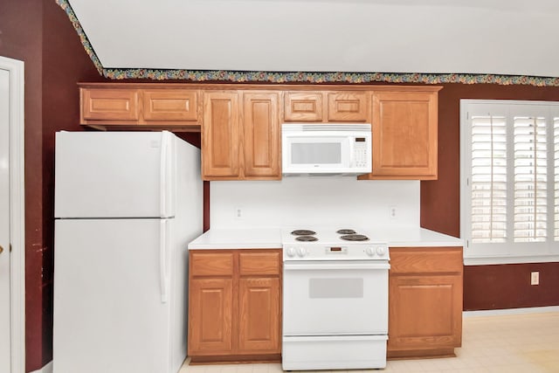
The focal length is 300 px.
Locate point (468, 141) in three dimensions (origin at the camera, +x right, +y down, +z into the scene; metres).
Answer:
(1.85, -0.44, 2.89)

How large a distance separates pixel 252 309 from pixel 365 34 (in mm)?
2443

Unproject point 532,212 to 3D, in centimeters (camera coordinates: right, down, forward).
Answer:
(250, 26, 292)

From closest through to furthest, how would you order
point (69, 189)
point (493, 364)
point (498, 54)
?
1. point (69, 189)
2. point (493, 364)
3. point (498, 54)

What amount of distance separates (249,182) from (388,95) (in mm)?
1456

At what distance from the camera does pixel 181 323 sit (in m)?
2.20

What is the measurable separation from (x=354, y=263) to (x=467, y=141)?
5.92 feet

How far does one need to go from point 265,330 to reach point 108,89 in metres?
2.28

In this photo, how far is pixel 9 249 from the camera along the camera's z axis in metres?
1.90

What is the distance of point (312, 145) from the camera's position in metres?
2.44

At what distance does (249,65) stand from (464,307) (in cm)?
317

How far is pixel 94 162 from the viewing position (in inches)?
74.8

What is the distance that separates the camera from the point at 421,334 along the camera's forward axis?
7.30 feet

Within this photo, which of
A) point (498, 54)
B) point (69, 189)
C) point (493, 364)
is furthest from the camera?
point (498, 54)

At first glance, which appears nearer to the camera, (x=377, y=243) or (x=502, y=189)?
(x=377, y=243)

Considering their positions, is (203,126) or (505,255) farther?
(505,255)

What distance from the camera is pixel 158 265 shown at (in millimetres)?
1922

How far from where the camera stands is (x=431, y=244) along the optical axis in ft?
7.36

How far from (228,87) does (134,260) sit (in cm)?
152

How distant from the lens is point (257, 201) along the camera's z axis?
2840mm

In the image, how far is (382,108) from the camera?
2.54 metres

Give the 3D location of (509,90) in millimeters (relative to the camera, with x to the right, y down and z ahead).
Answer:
(2323, -970, 2984)

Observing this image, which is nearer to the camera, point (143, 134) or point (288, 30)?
point (143, 134)
